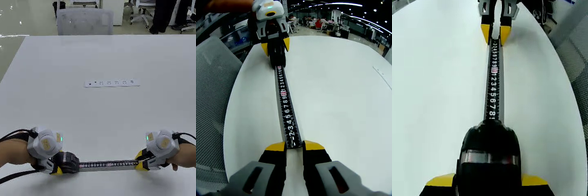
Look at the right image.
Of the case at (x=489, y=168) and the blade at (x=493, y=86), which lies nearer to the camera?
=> the case
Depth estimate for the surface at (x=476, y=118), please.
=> roughly 7.1in
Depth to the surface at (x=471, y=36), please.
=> roughly 12.0in
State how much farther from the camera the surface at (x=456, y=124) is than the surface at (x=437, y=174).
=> roughly 1.5in
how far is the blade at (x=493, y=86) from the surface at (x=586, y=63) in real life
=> roughly 8.7in
